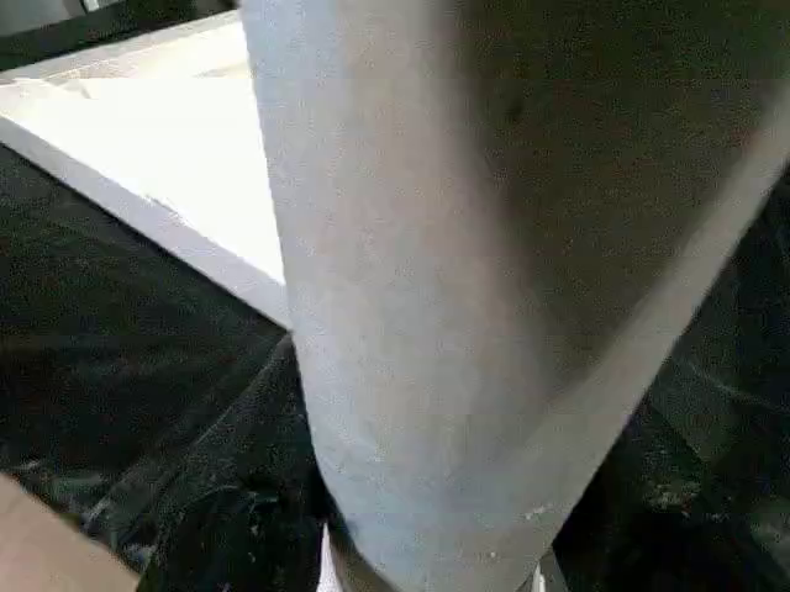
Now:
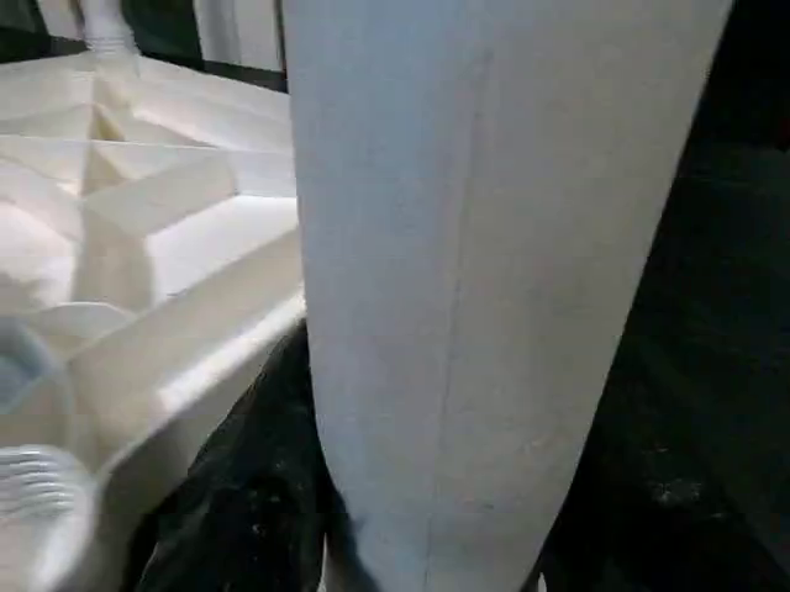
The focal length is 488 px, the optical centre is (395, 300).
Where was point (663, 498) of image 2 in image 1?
on the gripper
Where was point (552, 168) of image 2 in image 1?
out of view
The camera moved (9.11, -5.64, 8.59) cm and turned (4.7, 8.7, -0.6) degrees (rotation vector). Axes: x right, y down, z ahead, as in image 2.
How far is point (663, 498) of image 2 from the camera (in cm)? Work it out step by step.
In image 1: it moves with the camera, so can't triangulate
Depth by eye ≈ 5.9 cm
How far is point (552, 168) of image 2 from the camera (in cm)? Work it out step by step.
In image 1: out of view, so can't triangulate
Depth by eye ≈ 4.5 cm
